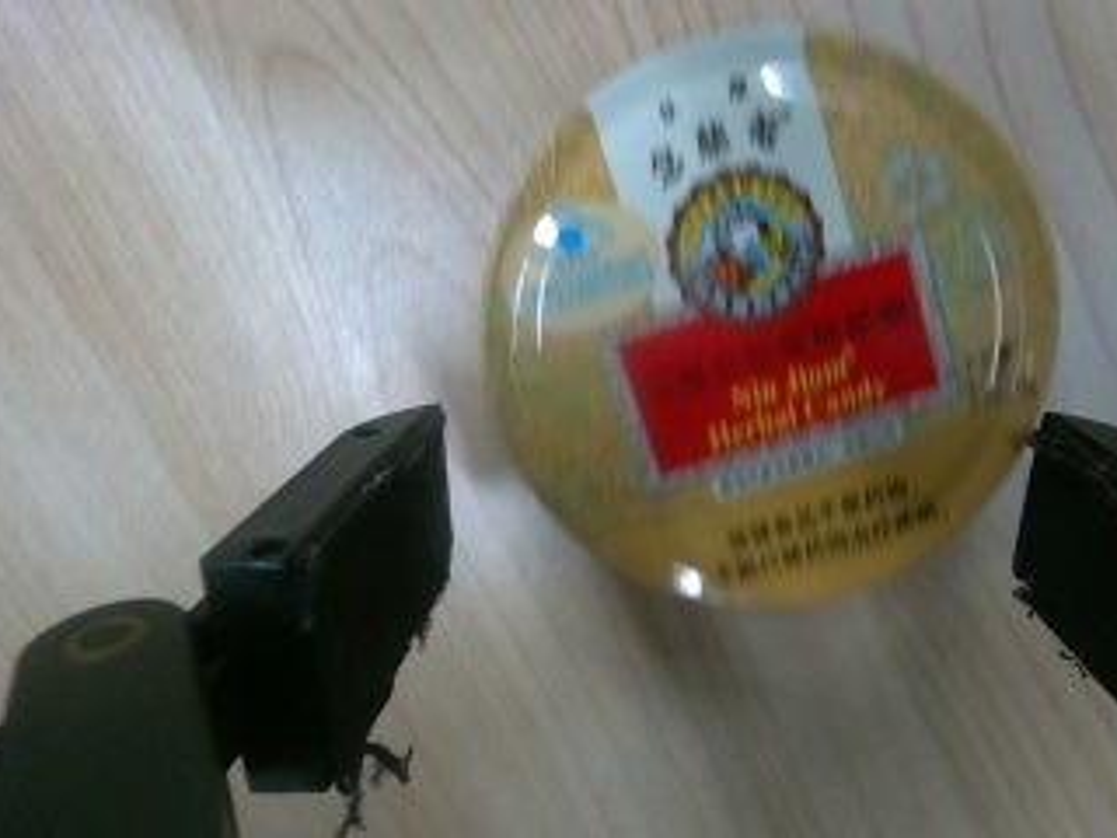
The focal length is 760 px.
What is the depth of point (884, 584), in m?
0.125
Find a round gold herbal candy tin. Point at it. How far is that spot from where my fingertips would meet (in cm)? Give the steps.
Where the fingertips would meet: at (718, 462), depth ≈ 11.2 cm
Round gold herbal candy tin: at (776, 305), depth ≈ 9.1 cm
Ahead = object depth - fingertip depth = 9.1 - 11.2 = -2.1 cm
Right of the fingertips ≈ 0.5 cm
Down from the fingertips ≈ -2.0 cm
Distance = √(ahead² + right² + down²) = √((-2.1)² + 0.5² + (-2.0)²) = 2.9 cm
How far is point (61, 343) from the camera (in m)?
0.113
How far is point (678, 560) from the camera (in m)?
0.098
